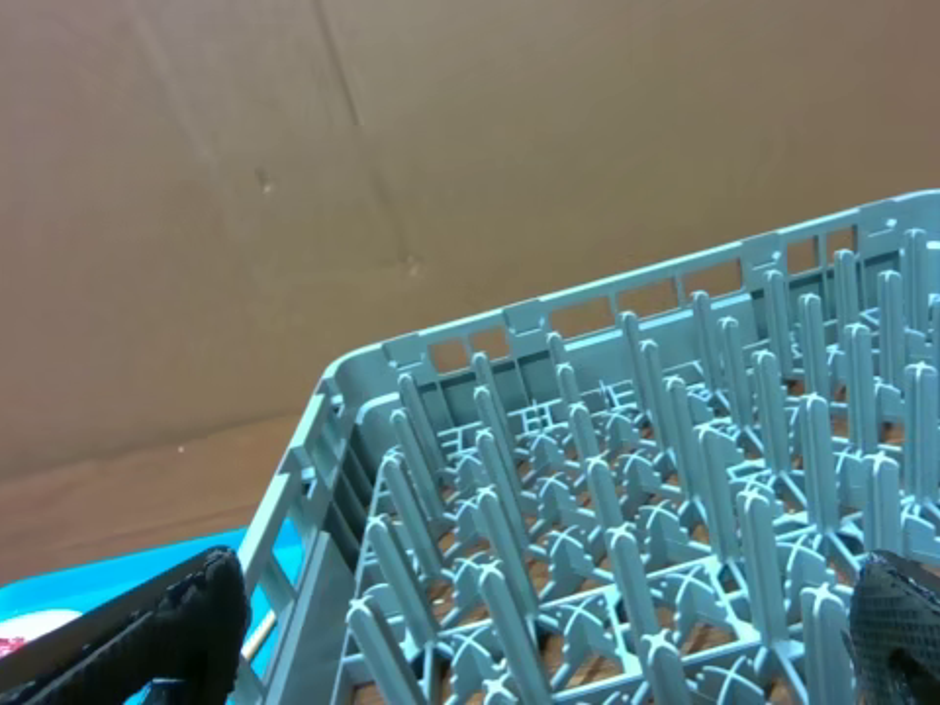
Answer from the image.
1. Identify whether the pegged grey plastic rack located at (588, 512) is left or right of the gripper in the image. Answer in a sentence.
To center on the pegged grey plastic rack, the arm must translate right.
2. depth from camera for the pegged grey plastic rack
Answer in a sentence.
The camera sees the pegged grey plastic rack at a depth of 37.3cm.
